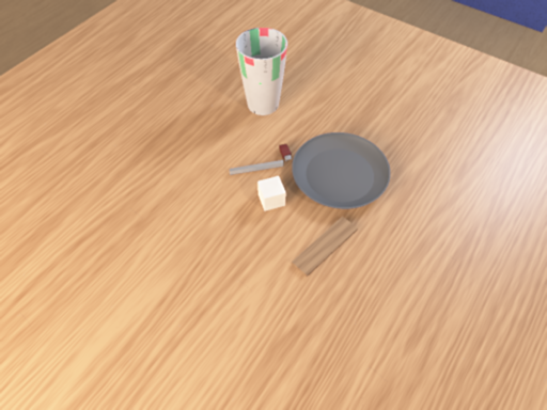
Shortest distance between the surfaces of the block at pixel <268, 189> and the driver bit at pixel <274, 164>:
34 millimeters
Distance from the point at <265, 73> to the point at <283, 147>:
103 millimeters
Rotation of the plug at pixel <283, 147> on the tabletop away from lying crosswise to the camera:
73°
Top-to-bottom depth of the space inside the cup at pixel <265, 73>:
102 millimeters
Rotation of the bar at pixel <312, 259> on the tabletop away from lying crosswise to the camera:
45°
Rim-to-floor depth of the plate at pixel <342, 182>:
13 millimeters
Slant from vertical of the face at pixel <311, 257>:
90°
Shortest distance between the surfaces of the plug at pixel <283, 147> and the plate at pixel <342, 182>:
10 millimeters
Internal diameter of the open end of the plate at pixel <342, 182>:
126 millimeters
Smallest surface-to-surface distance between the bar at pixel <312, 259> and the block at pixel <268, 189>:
65 millimeters
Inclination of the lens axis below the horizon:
55°
